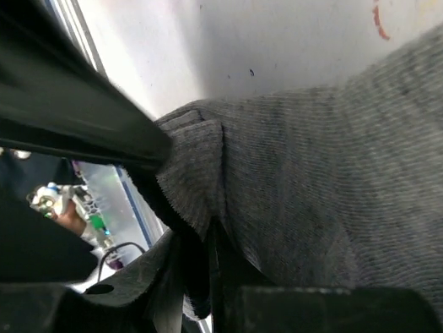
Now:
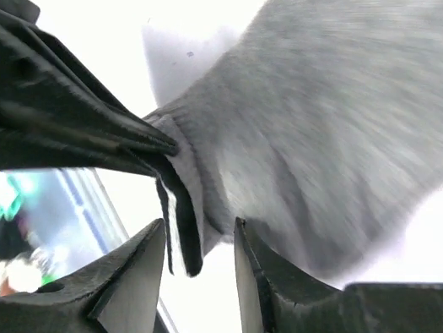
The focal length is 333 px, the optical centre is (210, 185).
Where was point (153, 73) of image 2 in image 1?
[200, 77]
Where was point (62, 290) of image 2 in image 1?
on the gripper
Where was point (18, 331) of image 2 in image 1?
on the gripper
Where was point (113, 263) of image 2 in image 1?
on the gripper
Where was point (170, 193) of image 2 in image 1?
moved
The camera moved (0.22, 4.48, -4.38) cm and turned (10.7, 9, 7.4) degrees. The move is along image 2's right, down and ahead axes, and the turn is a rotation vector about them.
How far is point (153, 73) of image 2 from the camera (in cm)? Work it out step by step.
In image 1: (200, 77)
Lens distortion: small
Without the rotation = (200, 77) rotated by (-10.7, -9, -7.4) degrees = (139, 146)
Disparity in y = 146 - 73 = 73 px
Pixels from centre = 146 - 185 = -39 px
Depth = (focal length * move down - pixels from centre * move ahead) / disparity = (333 * 4.48 - (-39) * (-4.38)) / 73 = (1491.84 - 170.82) / 73 = 1321.02 / 73 = 18.1 cm
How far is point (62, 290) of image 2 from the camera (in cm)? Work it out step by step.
In image 1: it moves with the camera, so can't triangulate
Depth ≈ 7.3 cm
